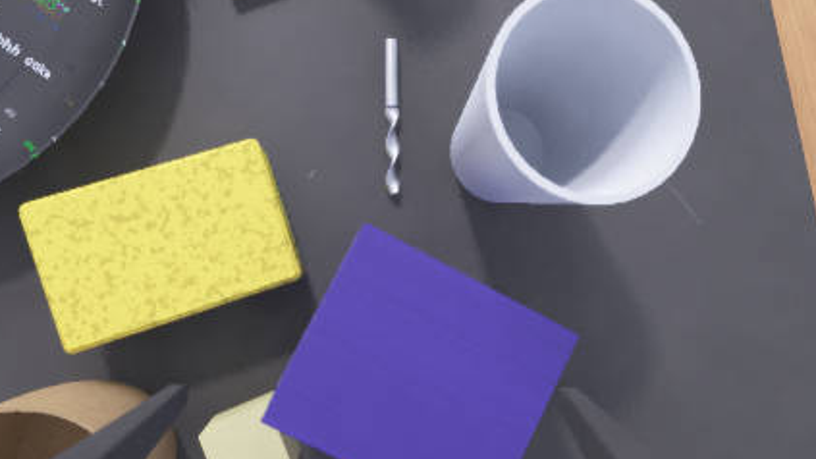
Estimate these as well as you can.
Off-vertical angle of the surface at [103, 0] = 61 degrees
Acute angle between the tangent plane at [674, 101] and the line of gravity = 6 degrees
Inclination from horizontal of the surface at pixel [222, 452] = 0 degrees
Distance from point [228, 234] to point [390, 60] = 12.0 centimeters
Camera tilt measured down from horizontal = 82 degrees
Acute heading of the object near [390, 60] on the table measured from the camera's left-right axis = 89 degrees
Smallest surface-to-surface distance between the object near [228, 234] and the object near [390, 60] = 5.2 centimeters
